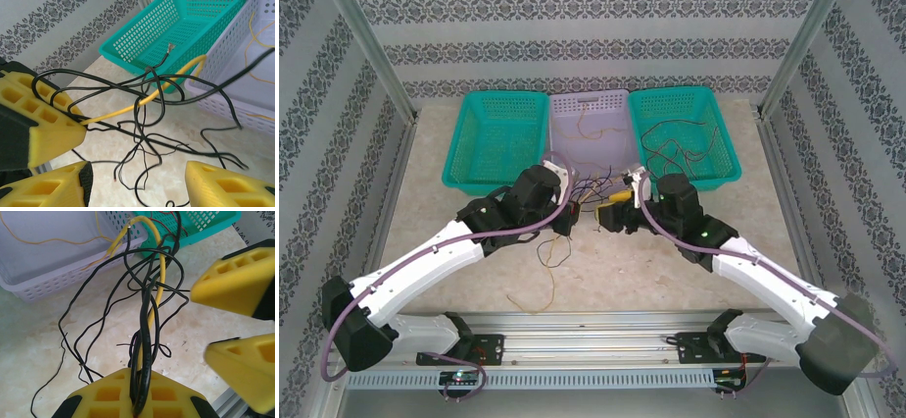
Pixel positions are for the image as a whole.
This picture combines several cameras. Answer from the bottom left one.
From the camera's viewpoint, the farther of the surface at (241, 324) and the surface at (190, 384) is the surface at (241, 324).
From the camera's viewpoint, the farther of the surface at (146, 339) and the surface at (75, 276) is the surface at (75, 276).
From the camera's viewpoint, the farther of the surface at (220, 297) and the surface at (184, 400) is the surface at (220, 297).
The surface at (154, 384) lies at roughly 7 cm from the camera.
